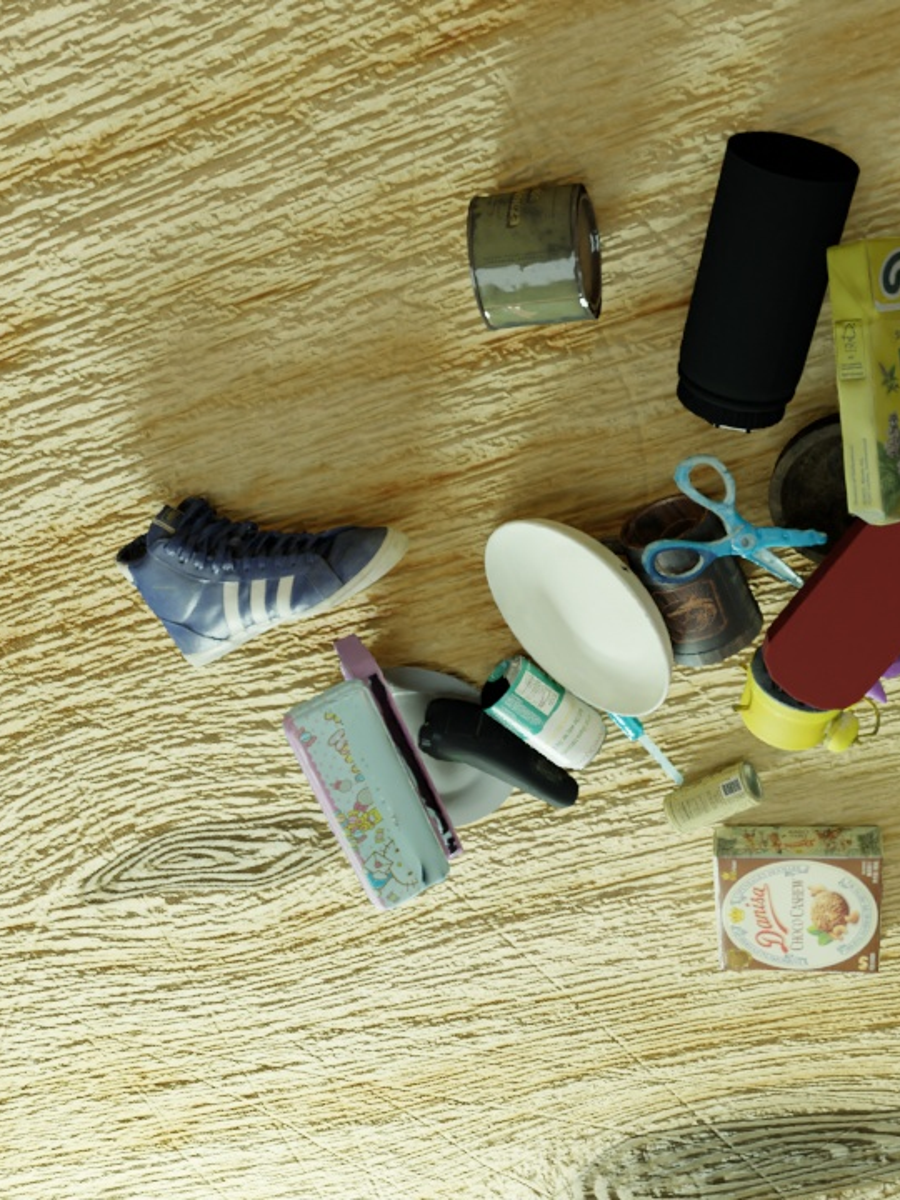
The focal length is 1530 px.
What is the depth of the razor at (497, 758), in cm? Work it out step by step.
Edges: (422, 722), (578, 784)
True size parallel to the image plane ≈ 14.0 cm
Size in the image = √((578 − 422)² + (784 − 722)²) = 168 px
Distance = focal length × true size / size in the image = 1530 × 14.0 / 168 = 127.5 cm
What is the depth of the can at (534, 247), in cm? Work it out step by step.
Edges: (533, 186), (533, 326)
True size parallel to the image plane ≈ 9.3 cm
Size in the image = 326 − 186 = 140 px
Distance = focal length × true size / size in the image = 1530 × 9.3 / 140 = 101.6 cm
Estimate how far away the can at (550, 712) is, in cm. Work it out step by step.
Edges: (490, 674), (597, 754)
True size parallel to the image plane ≈ 11.0 cm
Size in the image = √((597 − 490)² + (754 − 674)²) = 134 px
Distance = focal length × true size / size in the image = 1530 × 11.0 / 134 = 125.6 cm
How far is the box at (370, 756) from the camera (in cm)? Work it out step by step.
Edges: (337, 645), (448, 871)
True size parallel to the image plane ≈ 20.7 cm
Size in the image = √((448 − 337)² + (871 − 645)²) = 252 px
Distance = focal length × true size / size in the image = 1530 × 20.7 / 252 = 125.7 cm
